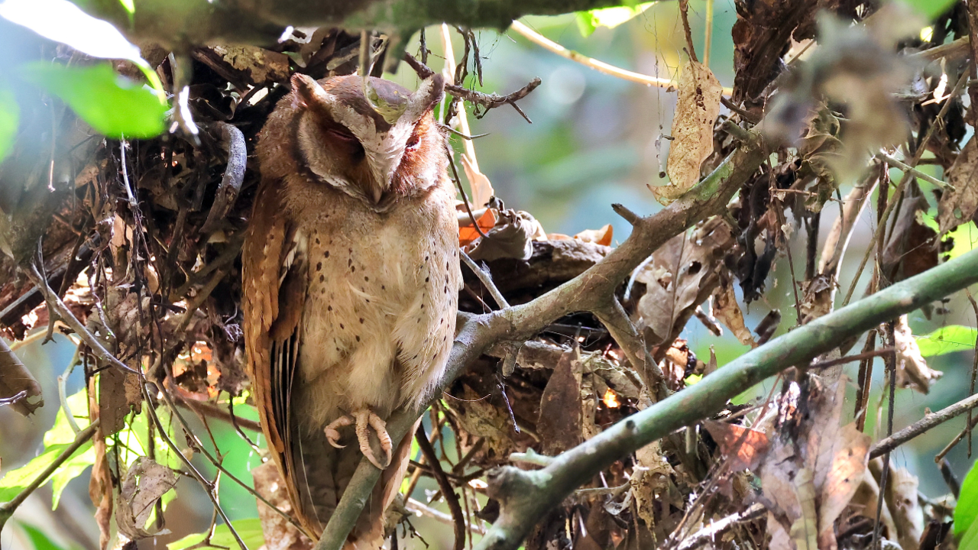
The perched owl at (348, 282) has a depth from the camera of 38.6 centimetres.
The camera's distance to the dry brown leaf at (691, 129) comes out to 34.4 centimetres.
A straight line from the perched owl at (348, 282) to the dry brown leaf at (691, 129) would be 15.4 centimetres long.
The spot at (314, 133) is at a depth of 39.0 centimetres.
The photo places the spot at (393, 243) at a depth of 38.7 centimetres.
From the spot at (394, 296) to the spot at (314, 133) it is 7.8 centimetres.
